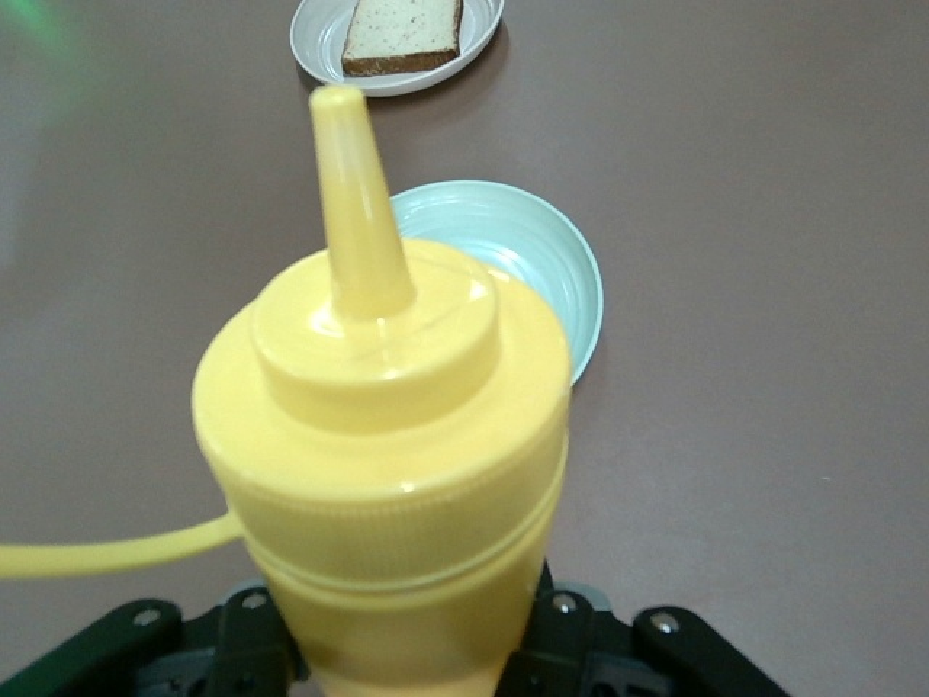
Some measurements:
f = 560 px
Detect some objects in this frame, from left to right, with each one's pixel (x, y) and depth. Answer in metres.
- white plate: [320, 28]; 0.526 m
- bread slice: [385, 37]; 0.503 m
- light blue plate: [511, 230]; 0.397 m

